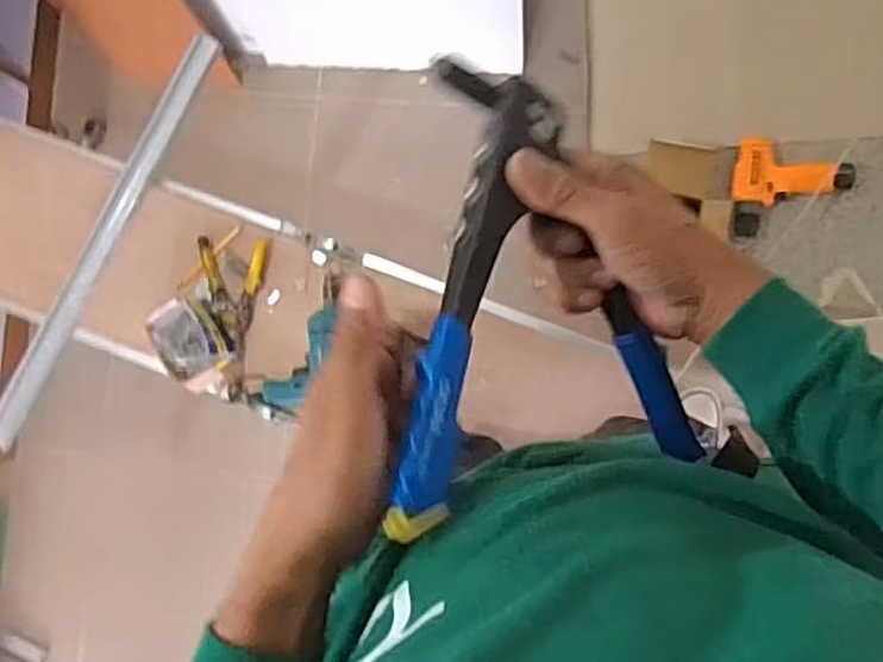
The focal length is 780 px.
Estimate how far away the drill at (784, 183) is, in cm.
142.0
